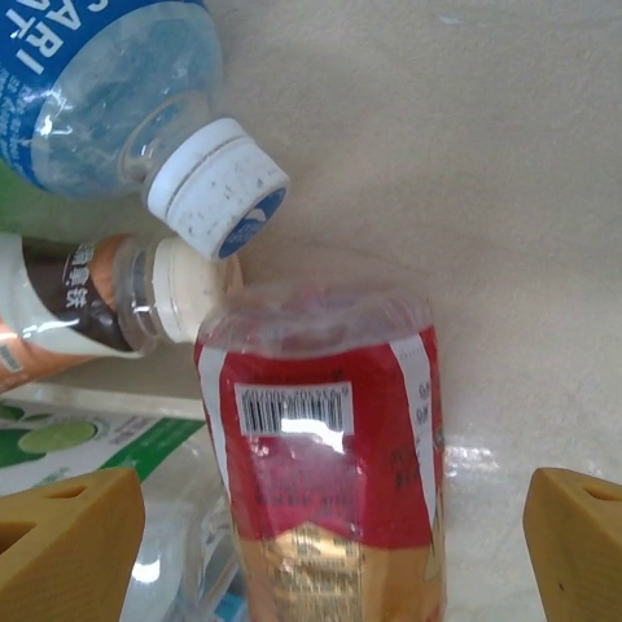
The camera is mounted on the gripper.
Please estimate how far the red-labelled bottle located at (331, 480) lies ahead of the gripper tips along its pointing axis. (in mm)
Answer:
13 mm
